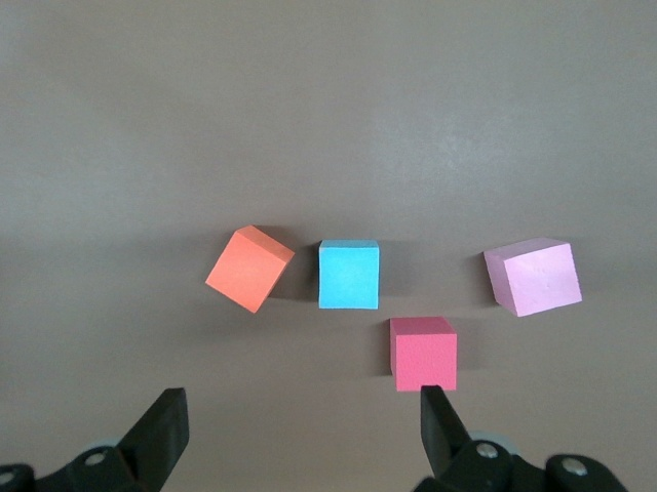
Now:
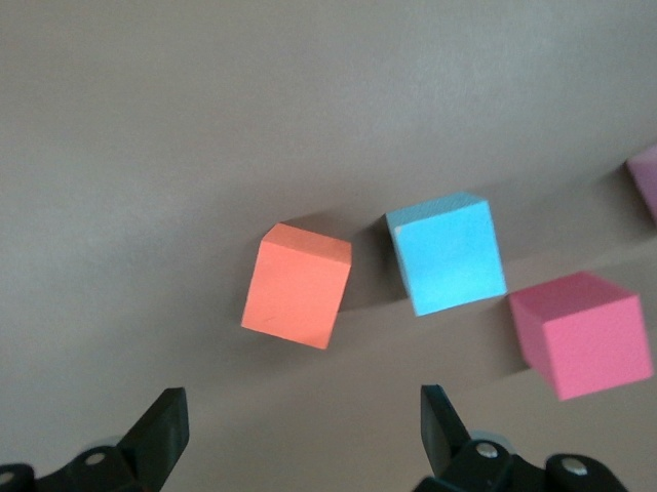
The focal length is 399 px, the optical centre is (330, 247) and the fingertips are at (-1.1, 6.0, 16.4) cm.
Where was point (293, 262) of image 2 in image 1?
[251, 251]
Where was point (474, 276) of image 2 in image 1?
[360, 292]
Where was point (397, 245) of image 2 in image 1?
[319, 259]
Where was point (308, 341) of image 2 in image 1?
[245, 305]
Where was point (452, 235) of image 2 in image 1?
[353, 262]
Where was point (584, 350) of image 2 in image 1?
[417, 360]
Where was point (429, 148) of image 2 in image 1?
[362, 206]
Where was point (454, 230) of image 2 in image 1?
[355, 259]
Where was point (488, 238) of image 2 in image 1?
[375, 271]
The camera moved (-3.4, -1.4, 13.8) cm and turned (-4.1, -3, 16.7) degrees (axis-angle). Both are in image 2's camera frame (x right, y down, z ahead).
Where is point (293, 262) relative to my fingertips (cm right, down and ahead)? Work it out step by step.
In image 1: (251, 251)
Lens distortion: small, but the shift is too small to rely on once the turn is undone
Depth by eye: about 25.1 cm
Right of the camera = (x - centre x) * depth / focal length = (293 - 330) * 25.1 / 399 = -2.3 cm
Down from the camera = (y - centre y) * depth / focal length = (262 - 247) * 25.1 / 399 = 0.9 cm
From the fingertips = (right, down, depth) - fingertips = (-2.3, 0.9, 25.1) - (-1.1, 6.0, 16.4) = (-1.2, -5.1, 8.7) cm
Between the fingers? no
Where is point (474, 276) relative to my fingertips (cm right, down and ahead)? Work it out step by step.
In image 1: (360, 292)
Lens distortion: small
Corrected for the turn = (360, 292) rotated by (4.1, 3, -16.7) degrees = (388, 250)
Shift in x = 388 - 474 = -86 px
Pixels from centre = 388 - 330 = 58 px
Depth = (focal length * move right - pixels from centre * move ahead) / shift = (399 * (-3.4) - 58 * 13.8) / (-86) = (-1356.6 - 800.4) / (-86) = -2157 / (-86) = 25.1 cm
Right of the camera = (x - centre x) * depth / focal length = (474 - 330) * 25.1 / 399 = 9.1 cm
Down from the camera = (y - centre y) * depth / focal length = (276 - 247) * 25.1 / 399 = 1.8 cm
From the fingertips = (right, down, depth) - fingertips = (9.1, 1.8, 25.1) - (-1.1, 6.0, 16.4) = (10.2, -4.2, 8.7) cm
Between the fingers? no
